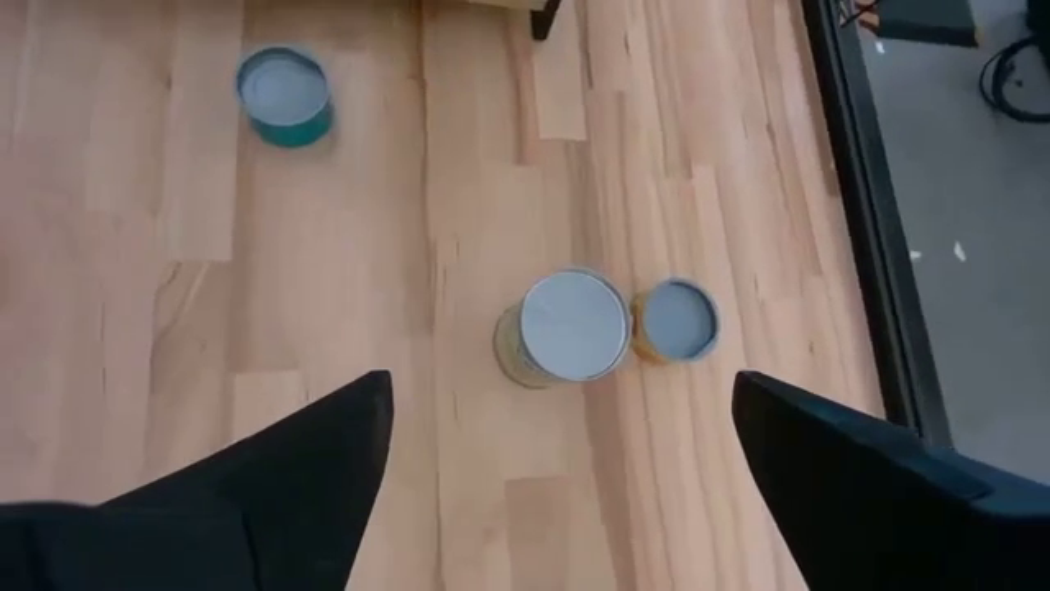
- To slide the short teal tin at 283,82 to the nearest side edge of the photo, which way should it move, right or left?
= left
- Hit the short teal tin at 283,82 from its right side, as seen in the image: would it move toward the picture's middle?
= no
